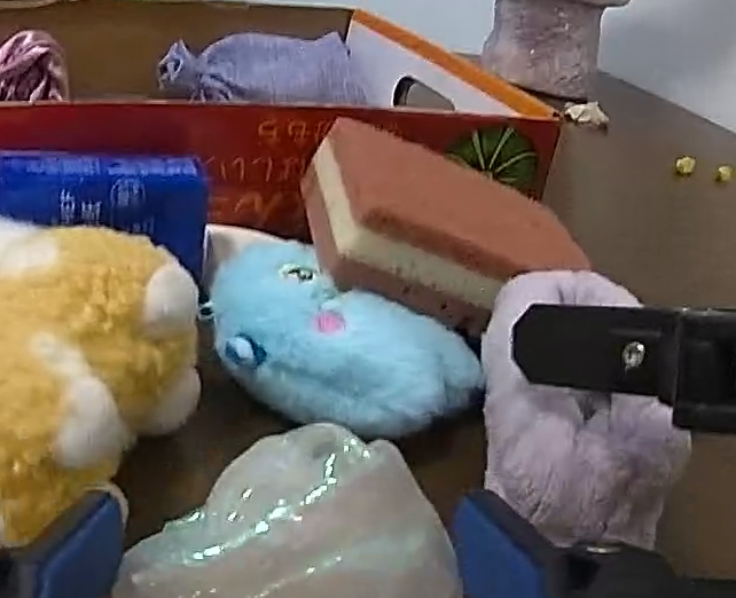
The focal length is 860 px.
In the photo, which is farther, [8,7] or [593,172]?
[593,172]

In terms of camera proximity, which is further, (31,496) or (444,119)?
(444,119)

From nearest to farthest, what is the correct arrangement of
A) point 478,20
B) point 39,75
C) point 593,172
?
1. point 39,75
2. point 593,172
3. point 478,20

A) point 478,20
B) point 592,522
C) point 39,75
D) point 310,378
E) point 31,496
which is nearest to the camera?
point 31,496

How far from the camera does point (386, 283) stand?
26.4 cm

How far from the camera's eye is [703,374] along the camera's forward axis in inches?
5.71

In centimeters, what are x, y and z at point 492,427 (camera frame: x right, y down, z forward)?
(3.2, 3.3, 21.6)

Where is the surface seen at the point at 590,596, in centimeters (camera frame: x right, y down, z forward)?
(2.5, 3.3, 8.9)

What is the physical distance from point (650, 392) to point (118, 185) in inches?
7.15

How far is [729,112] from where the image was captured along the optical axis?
816 mm

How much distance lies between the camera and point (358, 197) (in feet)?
0.842

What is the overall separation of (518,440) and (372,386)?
0.052 m

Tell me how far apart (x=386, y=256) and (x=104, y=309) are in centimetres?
9.2

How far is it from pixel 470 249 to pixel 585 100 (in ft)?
1.835

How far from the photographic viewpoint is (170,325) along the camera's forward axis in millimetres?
214

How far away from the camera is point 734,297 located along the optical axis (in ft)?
1.370

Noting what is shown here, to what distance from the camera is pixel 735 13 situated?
2.585ft

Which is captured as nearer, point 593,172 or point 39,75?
point 39,75

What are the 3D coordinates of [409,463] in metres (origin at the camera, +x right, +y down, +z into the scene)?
(0.013, 0.049, 0.252)

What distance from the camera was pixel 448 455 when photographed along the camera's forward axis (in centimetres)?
26.0

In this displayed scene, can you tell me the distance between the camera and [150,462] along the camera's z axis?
230 millimetres

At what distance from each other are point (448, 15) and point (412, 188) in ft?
3.391
